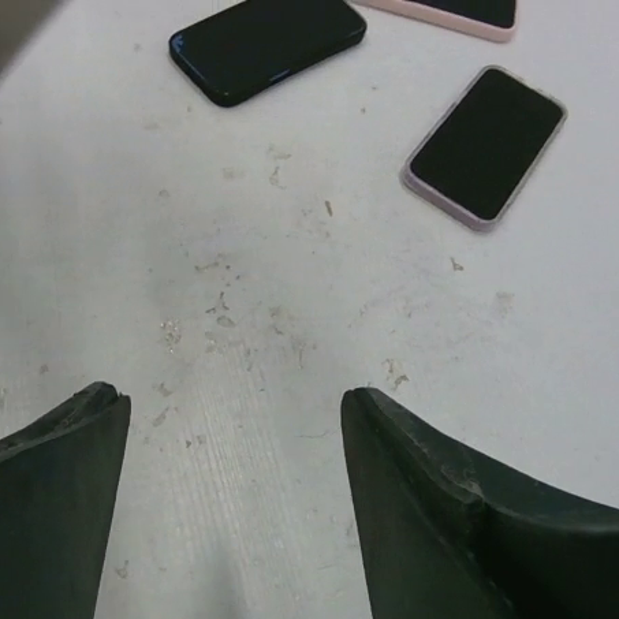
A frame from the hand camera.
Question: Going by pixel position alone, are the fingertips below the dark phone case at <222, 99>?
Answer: yes

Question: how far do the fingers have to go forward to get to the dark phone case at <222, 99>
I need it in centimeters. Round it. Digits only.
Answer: 31

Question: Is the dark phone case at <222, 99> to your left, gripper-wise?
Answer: yes

